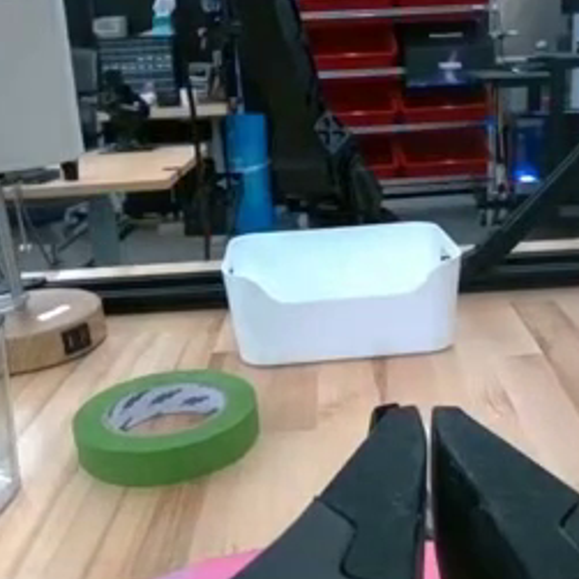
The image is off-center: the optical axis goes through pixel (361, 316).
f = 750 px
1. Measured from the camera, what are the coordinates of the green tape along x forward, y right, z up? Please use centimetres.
(45.1, -14.1, -8.5)
